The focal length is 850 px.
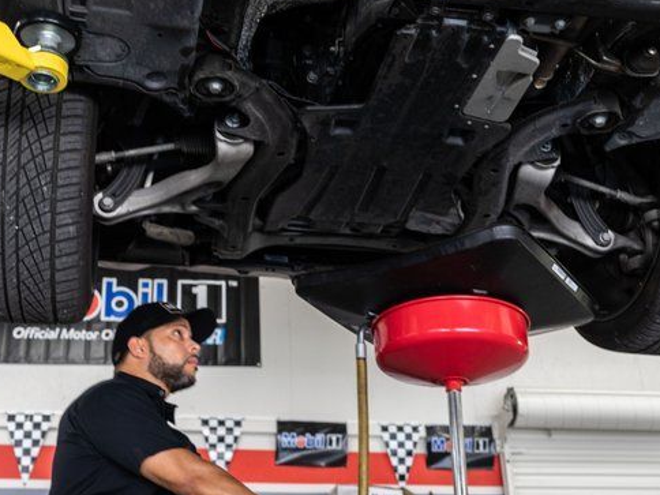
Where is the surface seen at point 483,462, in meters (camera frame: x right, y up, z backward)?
(0.84, -1.18, -4.77)

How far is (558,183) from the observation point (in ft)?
7.69

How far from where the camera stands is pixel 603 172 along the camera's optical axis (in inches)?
91.5

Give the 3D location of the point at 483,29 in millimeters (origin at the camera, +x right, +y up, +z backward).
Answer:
(284, 406, -1575)

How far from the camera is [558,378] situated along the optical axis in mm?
5060

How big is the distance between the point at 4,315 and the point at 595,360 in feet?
13.0

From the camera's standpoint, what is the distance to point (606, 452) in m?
4.95

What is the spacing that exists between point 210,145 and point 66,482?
2.98 ft

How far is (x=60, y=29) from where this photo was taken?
4.77 ft

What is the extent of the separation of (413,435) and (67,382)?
190 centimetres

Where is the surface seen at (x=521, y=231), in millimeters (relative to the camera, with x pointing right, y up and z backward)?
(381, 34, -1712)

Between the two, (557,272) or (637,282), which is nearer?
(557,272)

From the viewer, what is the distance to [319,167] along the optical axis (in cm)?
197

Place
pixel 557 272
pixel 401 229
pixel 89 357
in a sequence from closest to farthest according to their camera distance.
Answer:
pixel 557 272 → pixel 401 229 → pixel 89 357

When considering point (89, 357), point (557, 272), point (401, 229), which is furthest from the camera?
point (89, 357)

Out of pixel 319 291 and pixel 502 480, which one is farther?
pixel 502 480

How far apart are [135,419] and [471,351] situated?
31.9 inches

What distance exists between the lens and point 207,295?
188 inches

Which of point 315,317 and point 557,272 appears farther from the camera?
point 315,317

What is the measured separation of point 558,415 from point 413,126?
10.8ft

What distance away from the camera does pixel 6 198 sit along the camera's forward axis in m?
1.82

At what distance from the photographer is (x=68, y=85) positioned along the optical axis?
5.77 ft

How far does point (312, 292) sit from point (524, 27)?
30.3 inches
